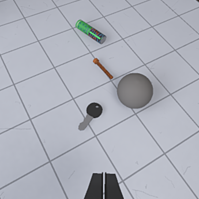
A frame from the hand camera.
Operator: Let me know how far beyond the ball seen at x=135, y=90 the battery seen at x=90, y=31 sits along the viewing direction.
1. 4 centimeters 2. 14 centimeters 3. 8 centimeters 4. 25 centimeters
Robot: 3. 8 centimeters
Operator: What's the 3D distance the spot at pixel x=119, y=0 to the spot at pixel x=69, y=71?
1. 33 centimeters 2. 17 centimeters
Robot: 2. 17 centimeters
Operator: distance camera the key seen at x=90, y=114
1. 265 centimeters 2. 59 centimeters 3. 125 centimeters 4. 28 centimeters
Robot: 4. 28 centimeters
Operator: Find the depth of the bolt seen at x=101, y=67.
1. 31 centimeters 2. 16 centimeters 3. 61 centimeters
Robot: 1. 31 centimeters
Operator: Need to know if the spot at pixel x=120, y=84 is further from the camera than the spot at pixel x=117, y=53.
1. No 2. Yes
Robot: 1. No
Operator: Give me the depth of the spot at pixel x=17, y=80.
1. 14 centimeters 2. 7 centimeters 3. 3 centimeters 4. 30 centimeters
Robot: 4. 30 centimeters
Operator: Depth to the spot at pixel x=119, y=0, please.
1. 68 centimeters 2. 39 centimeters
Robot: 2. 39 centimeters
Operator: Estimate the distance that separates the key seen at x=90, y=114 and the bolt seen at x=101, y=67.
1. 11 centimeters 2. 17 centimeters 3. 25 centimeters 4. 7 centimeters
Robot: 4. 7 centimeters
